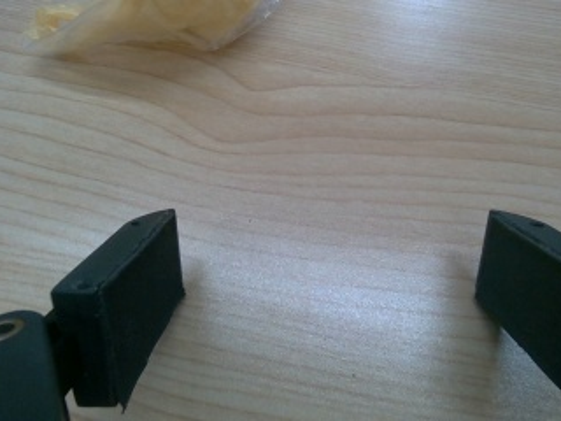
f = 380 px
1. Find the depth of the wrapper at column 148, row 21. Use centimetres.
Around 13.7 centimetres.
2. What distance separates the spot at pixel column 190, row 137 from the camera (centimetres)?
Depth: 12.9 centimetres.
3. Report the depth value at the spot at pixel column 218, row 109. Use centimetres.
It's roughly 13.5 centimetres from the lens.
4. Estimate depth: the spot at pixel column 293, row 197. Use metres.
I'd say 0.117 metres.
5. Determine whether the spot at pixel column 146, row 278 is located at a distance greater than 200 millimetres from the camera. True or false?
false
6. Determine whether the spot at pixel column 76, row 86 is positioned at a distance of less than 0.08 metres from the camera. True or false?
false
